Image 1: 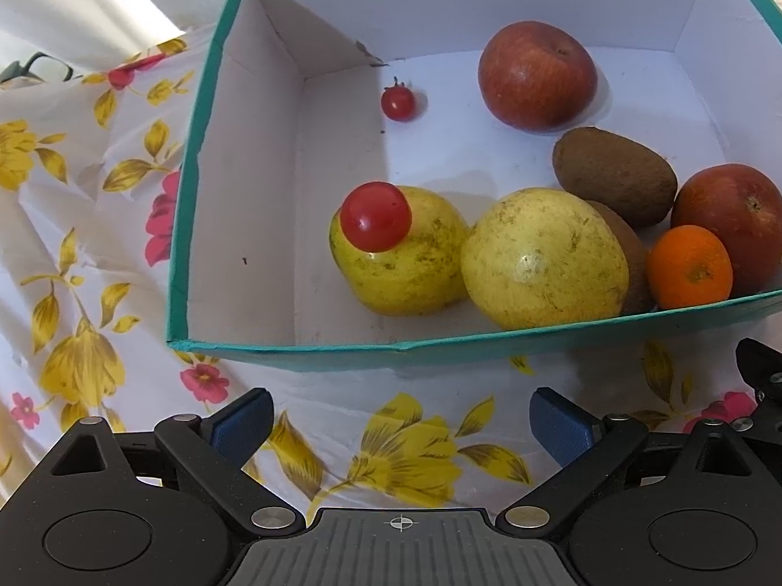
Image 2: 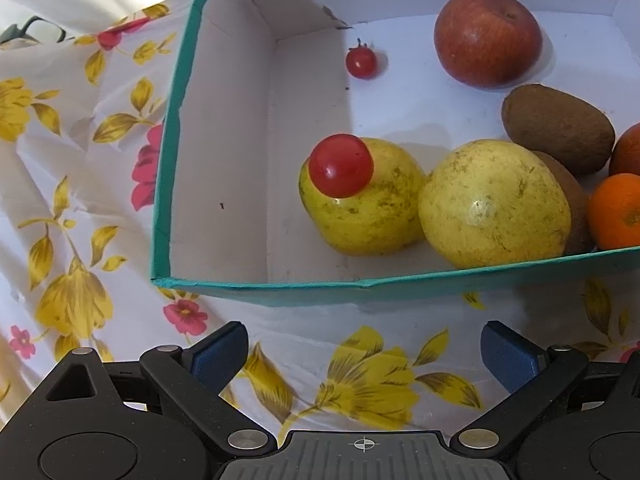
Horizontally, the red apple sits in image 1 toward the right.
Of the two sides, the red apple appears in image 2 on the right.
